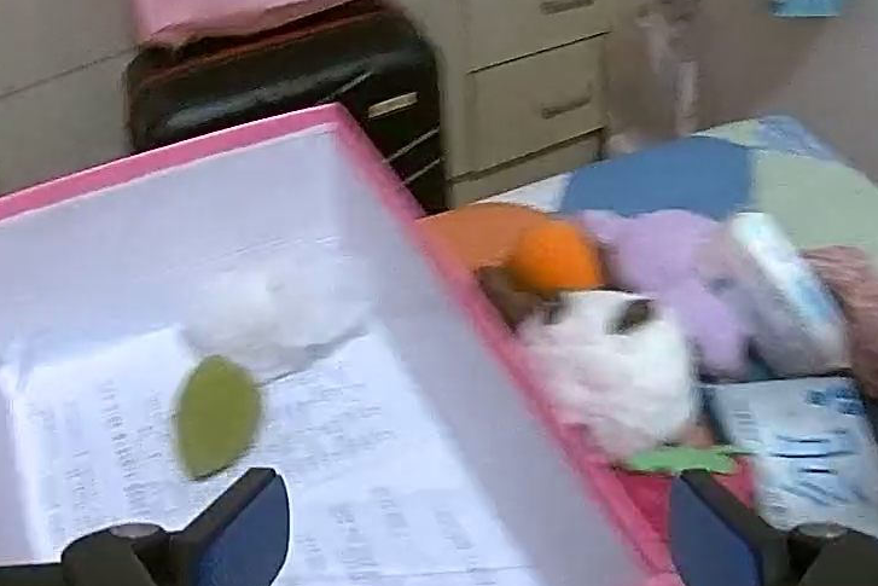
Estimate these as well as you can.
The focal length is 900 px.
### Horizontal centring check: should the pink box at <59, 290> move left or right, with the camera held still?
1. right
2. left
1

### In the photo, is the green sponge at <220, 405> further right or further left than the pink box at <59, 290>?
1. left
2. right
2

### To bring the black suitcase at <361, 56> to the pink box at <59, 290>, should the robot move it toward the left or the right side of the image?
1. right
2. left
2

